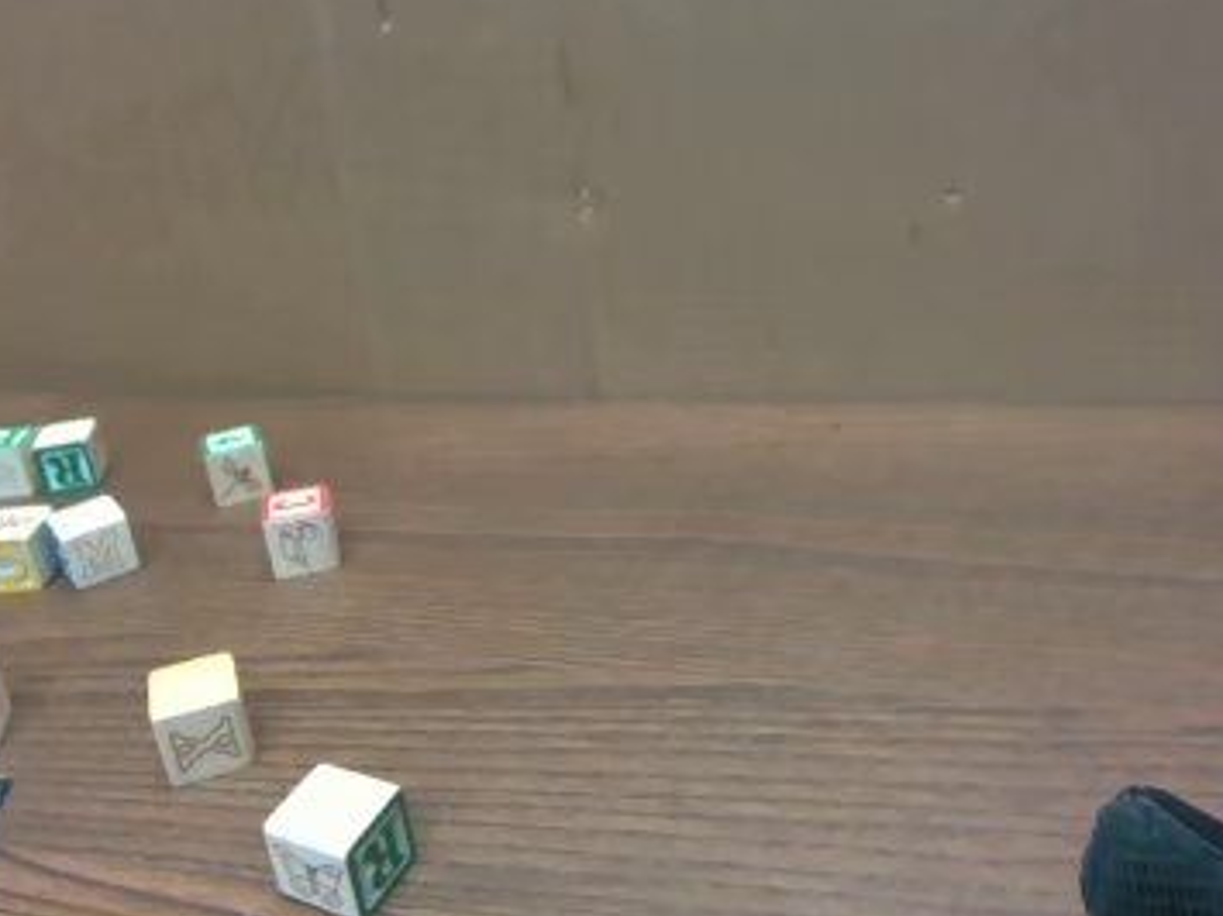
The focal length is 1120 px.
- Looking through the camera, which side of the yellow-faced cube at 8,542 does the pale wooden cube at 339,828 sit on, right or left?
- right
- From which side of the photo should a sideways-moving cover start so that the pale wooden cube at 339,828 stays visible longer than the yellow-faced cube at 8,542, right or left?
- left
